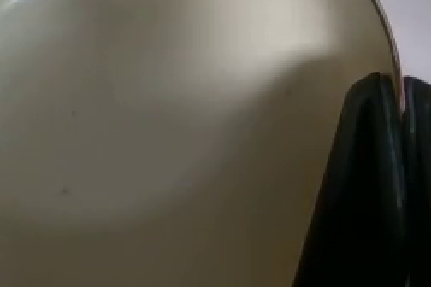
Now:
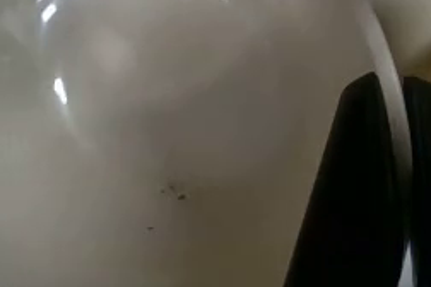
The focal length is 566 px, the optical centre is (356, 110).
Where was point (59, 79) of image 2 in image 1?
out of view
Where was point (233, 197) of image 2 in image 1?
out of view
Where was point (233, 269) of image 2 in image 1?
out of view
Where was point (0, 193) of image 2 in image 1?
out of view
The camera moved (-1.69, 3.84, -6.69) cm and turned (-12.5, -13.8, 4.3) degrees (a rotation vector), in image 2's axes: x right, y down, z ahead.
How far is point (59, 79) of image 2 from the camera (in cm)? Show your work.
In image 1: out of view, so can't triangulate
Depth by eye ≈ 17.6 cm
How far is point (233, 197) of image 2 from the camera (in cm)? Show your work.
In image 1: out of view, so can't triangulate
Depth by eye ≈ 17.4 cm
